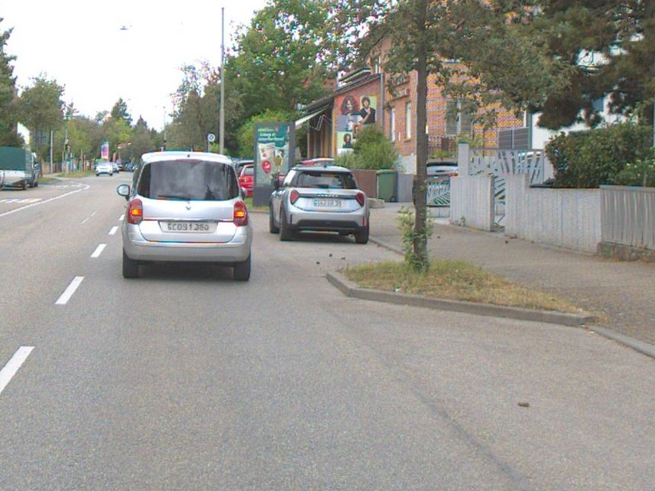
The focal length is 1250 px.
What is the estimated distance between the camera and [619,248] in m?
19.8

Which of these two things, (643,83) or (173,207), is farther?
(643,83)

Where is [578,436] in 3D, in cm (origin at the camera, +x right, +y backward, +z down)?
(146, -763, 106)

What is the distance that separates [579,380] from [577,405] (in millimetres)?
914

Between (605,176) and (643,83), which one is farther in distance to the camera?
(643,83)

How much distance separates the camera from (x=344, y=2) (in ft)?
53.5

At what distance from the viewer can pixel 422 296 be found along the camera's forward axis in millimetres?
13948

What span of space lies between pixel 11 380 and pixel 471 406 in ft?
10.3

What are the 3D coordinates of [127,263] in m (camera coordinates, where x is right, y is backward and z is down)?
(-2.93, -18.13, 0.26)

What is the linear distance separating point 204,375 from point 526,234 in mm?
16182

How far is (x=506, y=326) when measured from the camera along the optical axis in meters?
12.7

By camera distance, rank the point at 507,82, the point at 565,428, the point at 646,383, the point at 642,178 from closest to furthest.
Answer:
the point at 565,428, the point at 646,383, the point at 507,82, the point at 642,178

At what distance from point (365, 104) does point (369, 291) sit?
5019cm

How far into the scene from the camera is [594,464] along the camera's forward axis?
6.93 meters

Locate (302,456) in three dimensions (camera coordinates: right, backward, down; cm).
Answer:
(-14, -682, 108)

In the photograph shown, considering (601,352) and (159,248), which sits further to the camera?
(159,248)

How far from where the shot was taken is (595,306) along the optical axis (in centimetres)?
1340

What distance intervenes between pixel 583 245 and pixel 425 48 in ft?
23.5

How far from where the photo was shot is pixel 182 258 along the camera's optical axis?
1499cm

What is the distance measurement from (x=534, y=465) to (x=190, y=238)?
28.4 ft

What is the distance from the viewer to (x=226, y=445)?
699cm

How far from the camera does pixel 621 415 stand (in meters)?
8.32

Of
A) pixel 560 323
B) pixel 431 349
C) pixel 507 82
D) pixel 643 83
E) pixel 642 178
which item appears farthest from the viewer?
pixel 643 83
